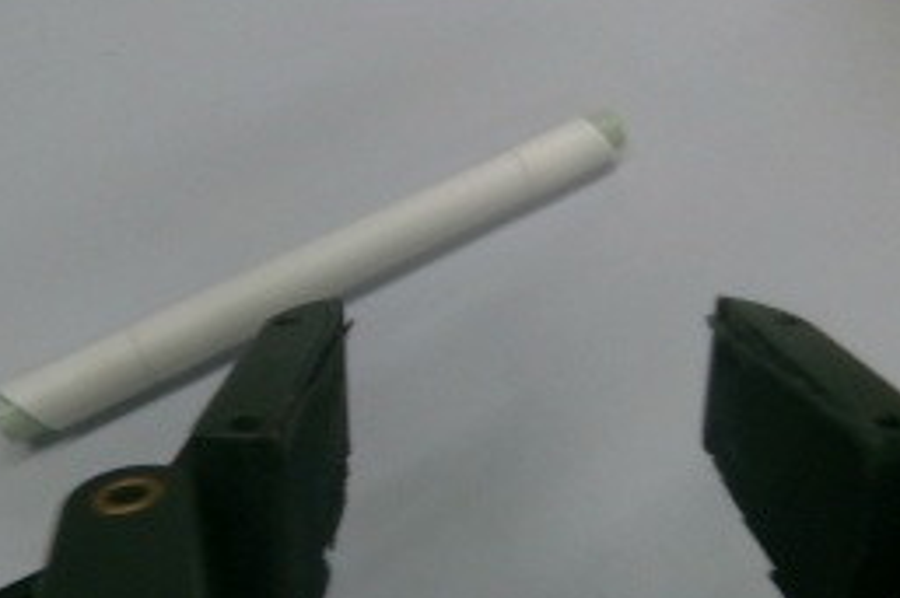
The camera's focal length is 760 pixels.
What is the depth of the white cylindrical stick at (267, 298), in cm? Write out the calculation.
Physical size ≈ 14.7 cm
Opposite edges: (1, 423), (622, 132)
Size in the image = √((622 − 1)² + (423 − 132)²) = 686 px
Distance from the camera = focal length × physical size / size in the image = 760 × 14.7 / 686 = 16.3 cm
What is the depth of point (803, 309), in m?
0.171
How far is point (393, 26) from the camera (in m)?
0.205
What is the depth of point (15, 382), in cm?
14.7
